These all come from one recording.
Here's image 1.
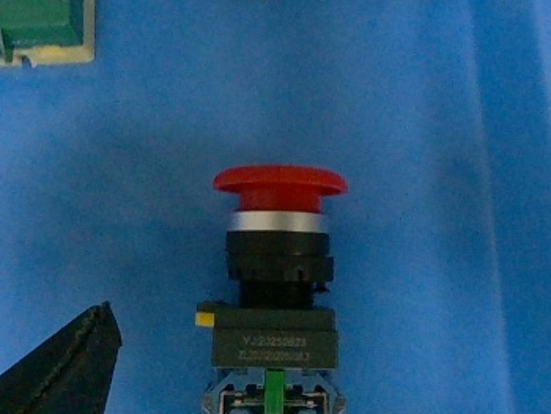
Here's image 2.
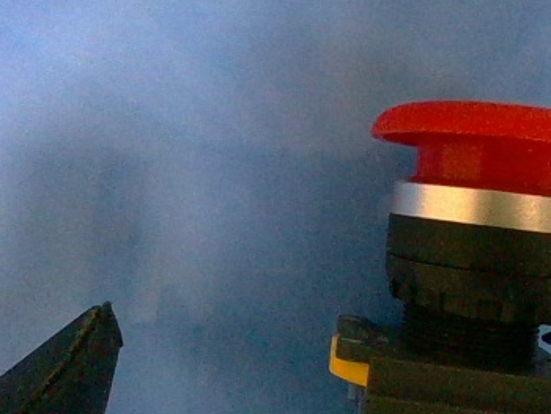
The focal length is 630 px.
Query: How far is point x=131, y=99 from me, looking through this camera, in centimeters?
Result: 12.7
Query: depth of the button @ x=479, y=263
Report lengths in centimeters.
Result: 8.5
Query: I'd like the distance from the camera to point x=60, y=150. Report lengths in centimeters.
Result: 12.8
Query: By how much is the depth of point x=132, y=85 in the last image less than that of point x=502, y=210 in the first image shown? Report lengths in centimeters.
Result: 6.3
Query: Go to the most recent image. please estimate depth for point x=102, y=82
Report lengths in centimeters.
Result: 12.8
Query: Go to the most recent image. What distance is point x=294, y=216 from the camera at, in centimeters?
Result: 12.2
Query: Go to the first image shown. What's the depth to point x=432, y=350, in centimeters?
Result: 18.7
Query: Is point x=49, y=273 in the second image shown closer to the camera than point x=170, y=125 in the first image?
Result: yes
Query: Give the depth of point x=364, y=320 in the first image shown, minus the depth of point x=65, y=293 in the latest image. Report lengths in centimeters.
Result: 6.3
